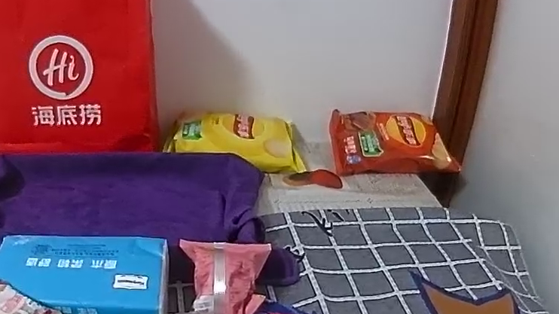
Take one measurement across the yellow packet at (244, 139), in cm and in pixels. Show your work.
Actual span ≈ 16.8 cm
Edge pixels: (177, 126), (296, 150)
Span in pixels = √((296 − 177)² + (150 − 126)²) = 121 px
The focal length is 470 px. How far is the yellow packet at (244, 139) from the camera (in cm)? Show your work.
Distance from the camera = focal length × actual span / span in pixels = 470 × 16.8 / 121 = 65.3 cm
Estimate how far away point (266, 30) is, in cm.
63.3
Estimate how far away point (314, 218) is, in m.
0.523
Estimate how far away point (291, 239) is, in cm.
49.3
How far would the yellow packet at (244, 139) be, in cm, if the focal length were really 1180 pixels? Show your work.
Distance from the camera = focal length × actual span / span in pixels = 1180 × 16.8 / 121 = 163.8 cm
